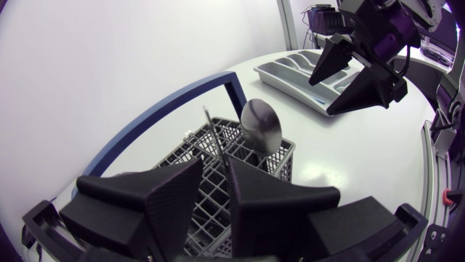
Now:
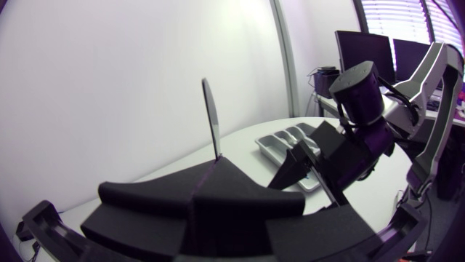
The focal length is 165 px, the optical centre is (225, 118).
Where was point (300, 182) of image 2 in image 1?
[318, 105]
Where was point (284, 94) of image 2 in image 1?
[278, 30]
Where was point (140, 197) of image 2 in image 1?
on the gripper
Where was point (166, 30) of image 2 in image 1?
out of view
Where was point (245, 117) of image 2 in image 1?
[239, 52]
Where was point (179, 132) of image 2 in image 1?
[166, 72]
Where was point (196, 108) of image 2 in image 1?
[183, 44]
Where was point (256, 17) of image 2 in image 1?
out of view
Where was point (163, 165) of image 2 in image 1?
hidden
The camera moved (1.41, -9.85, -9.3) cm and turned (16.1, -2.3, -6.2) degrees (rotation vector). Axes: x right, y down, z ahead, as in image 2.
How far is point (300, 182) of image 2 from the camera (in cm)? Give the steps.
Match in image 1: (318, 105)
Lens distortion: too large to triangulate
Depth by eye ≈ 42.8 cm
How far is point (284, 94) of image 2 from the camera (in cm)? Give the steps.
Match in image 1: (278, 30)
Lens distortion: too large to triangulate
Depth by eye ≈ 131.7 cm
